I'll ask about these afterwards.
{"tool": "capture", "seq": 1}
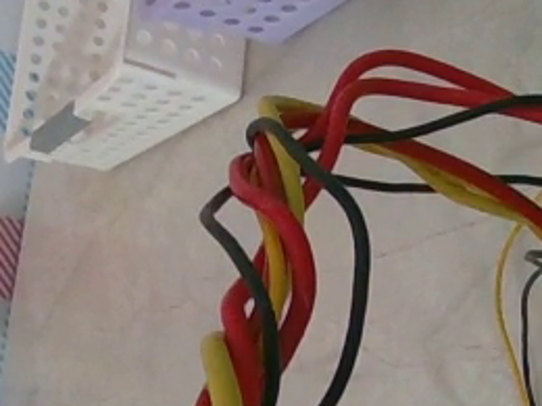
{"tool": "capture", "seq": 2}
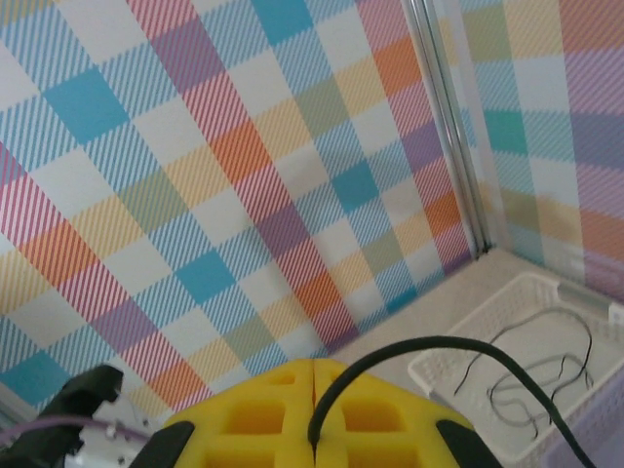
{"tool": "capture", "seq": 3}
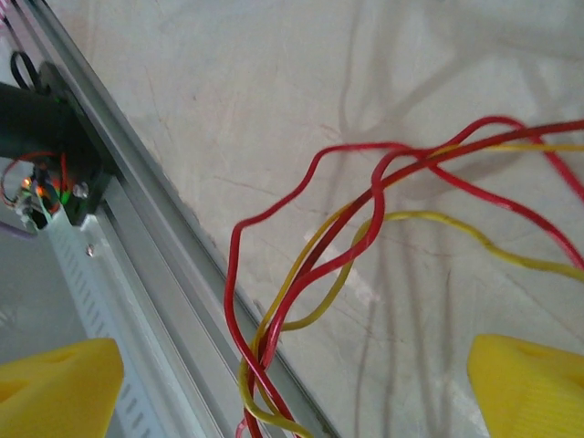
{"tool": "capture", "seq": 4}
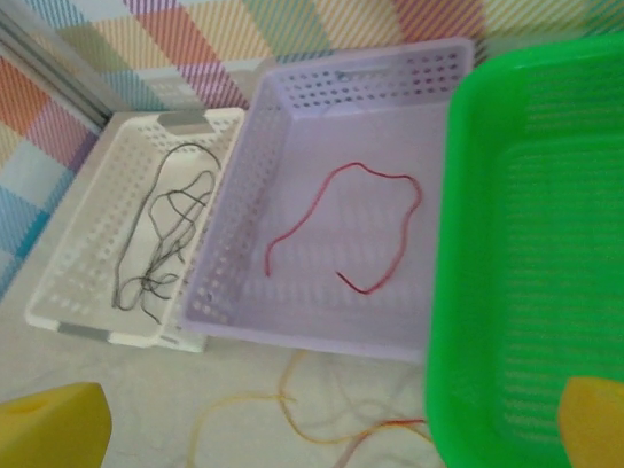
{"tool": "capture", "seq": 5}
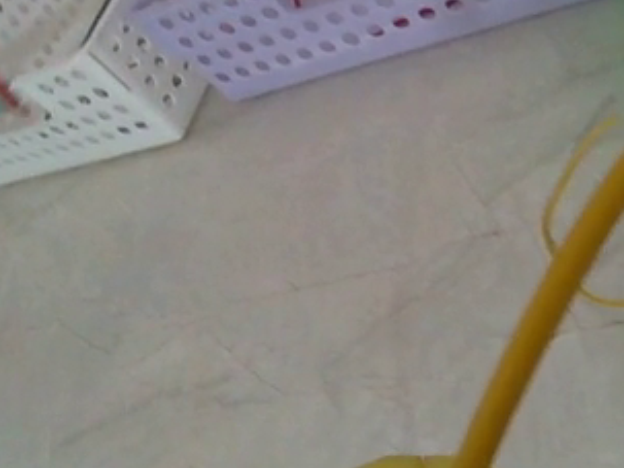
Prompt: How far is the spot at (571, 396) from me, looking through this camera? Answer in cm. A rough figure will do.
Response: about 26 centimetres

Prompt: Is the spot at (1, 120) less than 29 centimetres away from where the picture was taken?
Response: no

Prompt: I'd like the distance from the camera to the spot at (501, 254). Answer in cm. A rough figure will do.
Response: about 30 centimetres

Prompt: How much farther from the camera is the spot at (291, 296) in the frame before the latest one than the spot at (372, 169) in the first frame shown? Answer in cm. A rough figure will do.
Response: 11 centimetres

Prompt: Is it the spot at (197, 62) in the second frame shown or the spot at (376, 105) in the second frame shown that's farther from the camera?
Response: the spot at (376, 105) in the second frame shown

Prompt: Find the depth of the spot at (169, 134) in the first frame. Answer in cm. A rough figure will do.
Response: about 55 centimetres

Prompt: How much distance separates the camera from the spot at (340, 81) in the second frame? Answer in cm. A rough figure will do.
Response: about 71 centimetres

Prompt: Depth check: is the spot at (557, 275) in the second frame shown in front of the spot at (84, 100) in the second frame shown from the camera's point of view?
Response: no

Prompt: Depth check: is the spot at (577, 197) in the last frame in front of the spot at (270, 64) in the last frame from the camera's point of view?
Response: yes

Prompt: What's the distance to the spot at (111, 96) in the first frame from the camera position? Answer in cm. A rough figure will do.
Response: about 47 centimetres

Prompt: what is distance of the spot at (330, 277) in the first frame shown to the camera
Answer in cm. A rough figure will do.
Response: about 39 centimetres

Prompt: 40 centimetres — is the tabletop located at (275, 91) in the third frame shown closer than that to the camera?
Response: yes

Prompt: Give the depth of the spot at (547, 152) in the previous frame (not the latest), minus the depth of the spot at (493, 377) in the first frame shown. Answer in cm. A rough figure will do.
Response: 15 centimetres

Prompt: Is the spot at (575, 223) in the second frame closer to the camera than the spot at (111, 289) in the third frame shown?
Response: no

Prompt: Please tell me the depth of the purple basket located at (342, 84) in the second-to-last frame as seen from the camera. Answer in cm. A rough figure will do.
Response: about 55 centimetres

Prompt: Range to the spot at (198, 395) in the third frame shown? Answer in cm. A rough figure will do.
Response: about 20 centimetres

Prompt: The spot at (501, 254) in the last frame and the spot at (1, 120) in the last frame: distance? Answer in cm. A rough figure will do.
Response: about 34 centimetres

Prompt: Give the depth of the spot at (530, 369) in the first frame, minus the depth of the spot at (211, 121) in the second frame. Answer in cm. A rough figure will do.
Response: -37 centimetres

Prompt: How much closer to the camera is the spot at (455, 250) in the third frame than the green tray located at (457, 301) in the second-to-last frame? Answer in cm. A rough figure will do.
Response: 21 centimetres

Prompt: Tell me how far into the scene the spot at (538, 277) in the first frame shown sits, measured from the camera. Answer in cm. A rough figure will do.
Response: about 29 centimetres

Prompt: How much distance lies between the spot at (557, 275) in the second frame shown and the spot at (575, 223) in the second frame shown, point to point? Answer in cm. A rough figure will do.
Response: about 15 centimetres

